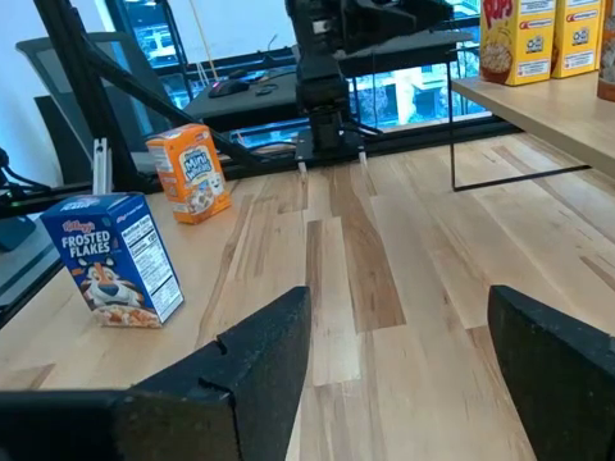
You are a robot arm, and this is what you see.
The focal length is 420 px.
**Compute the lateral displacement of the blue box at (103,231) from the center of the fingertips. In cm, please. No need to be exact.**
23 centimetres to the left

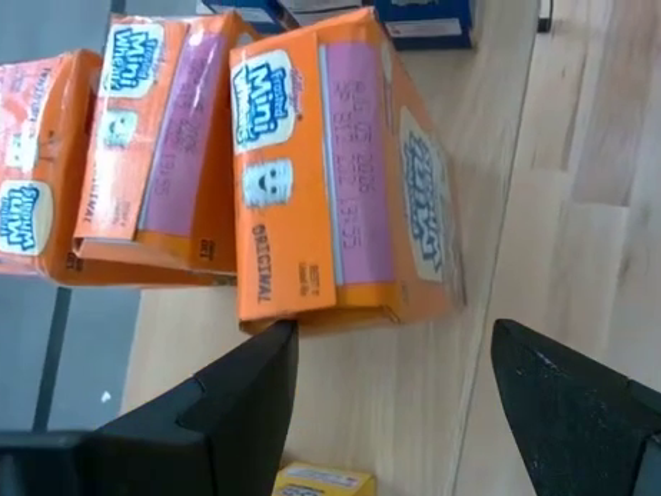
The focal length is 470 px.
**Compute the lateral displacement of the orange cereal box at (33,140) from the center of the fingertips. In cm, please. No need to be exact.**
11 centimetres to the left

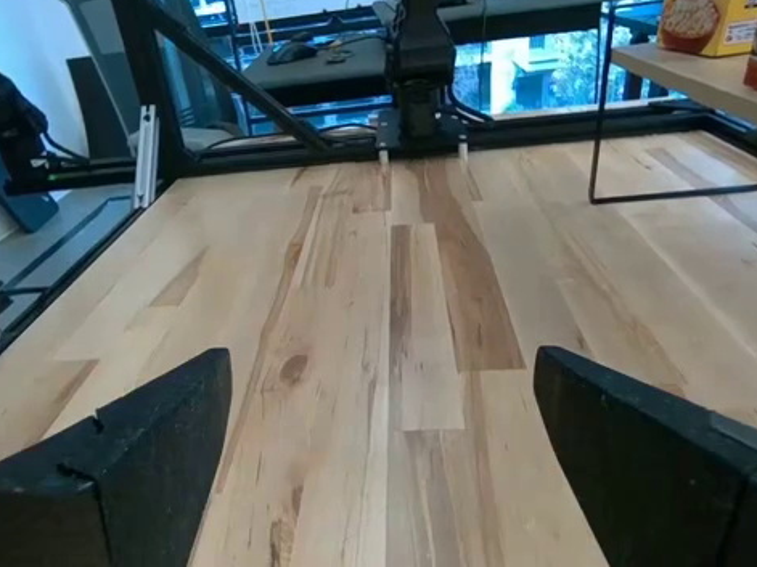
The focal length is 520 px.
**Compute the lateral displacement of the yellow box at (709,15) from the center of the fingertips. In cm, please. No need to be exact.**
25 centimetres to the right

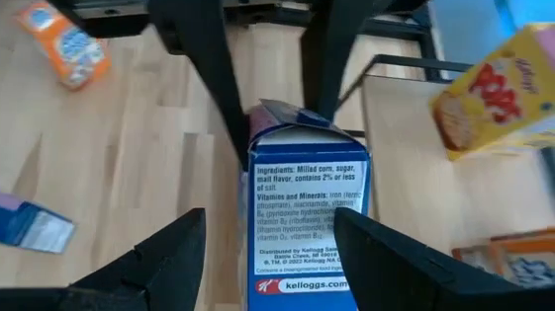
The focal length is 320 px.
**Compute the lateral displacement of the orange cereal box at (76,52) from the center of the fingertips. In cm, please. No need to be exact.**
23 centimetres to the left

